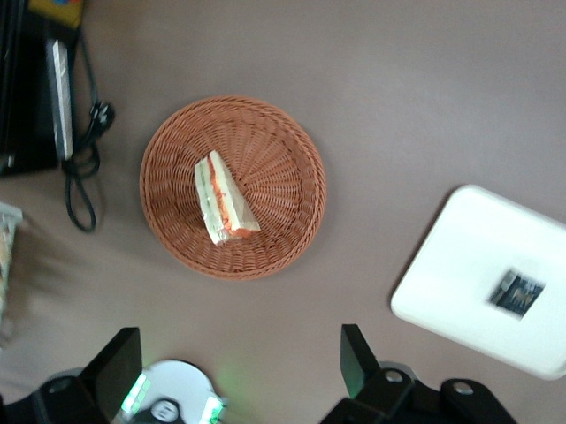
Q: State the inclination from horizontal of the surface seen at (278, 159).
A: 4 degrees
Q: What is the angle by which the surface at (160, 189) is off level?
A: 58 degrees
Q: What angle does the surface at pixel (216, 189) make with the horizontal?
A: 39 degrees
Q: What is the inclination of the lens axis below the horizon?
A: 75 degrees
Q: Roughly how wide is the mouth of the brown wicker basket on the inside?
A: 27.5 centimeters
